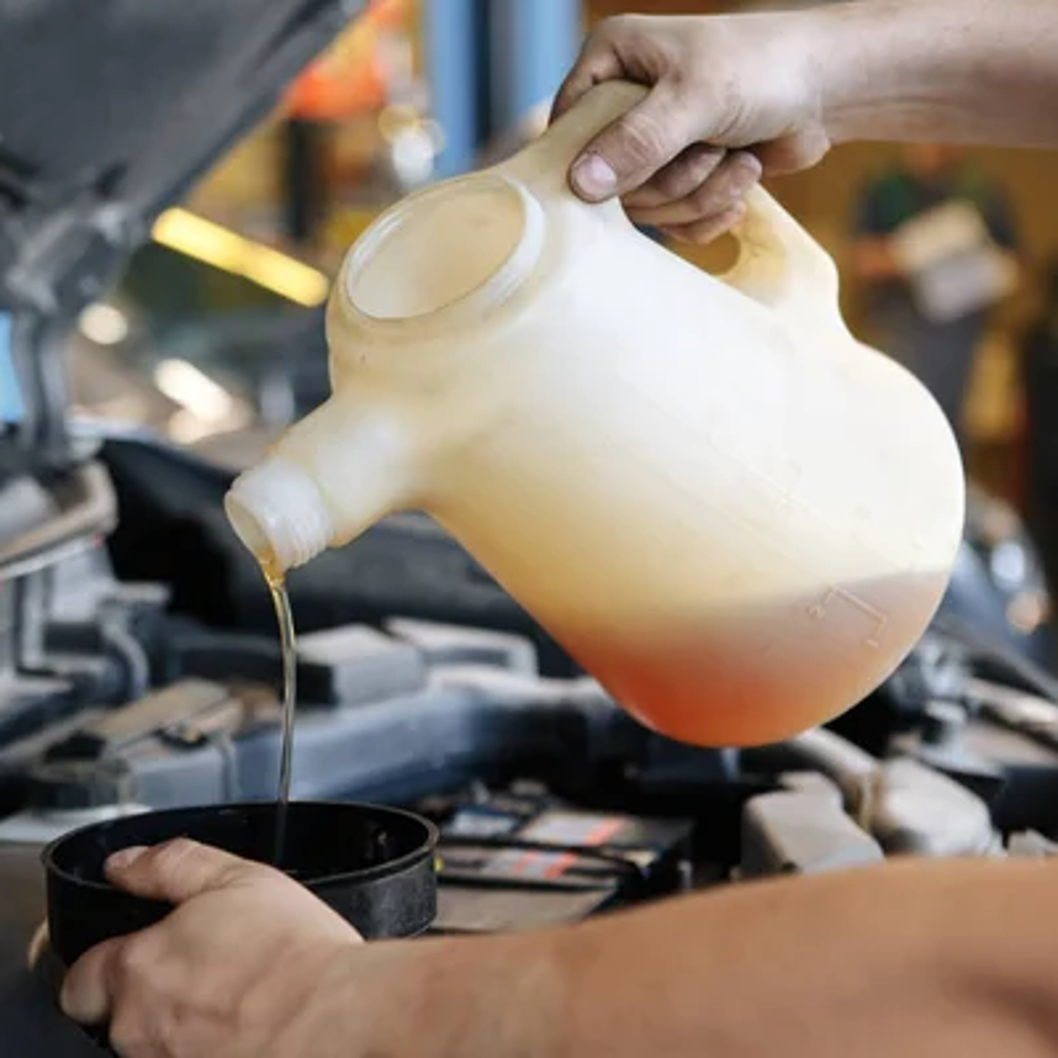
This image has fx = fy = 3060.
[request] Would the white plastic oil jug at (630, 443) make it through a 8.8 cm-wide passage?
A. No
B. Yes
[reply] A.
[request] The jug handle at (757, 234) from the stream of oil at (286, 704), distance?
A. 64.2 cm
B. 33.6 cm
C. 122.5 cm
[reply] B.
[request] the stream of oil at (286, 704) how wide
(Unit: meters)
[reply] 0.005 m
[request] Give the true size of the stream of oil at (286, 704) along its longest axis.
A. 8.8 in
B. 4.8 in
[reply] B.
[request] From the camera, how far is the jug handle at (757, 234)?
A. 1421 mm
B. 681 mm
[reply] A.
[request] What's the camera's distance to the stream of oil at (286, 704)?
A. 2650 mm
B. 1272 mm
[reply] B.
